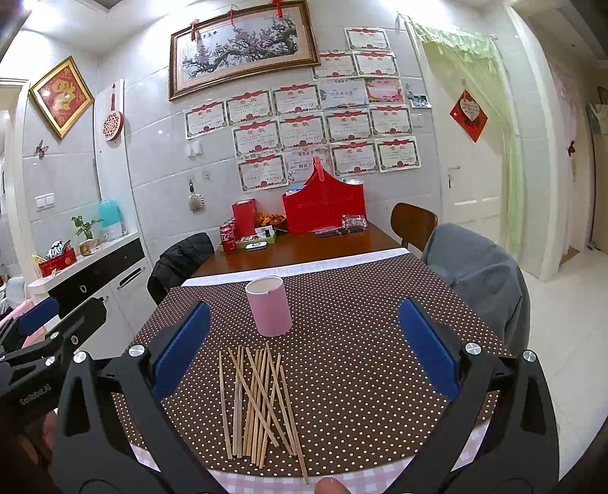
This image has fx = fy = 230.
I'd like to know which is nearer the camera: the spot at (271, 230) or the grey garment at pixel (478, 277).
The grey garment at pixel (478, 277)
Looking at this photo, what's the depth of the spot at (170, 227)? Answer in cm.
Approximately 138 cm
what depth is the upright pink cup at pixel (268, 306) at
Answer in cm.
Approximately 44 cm
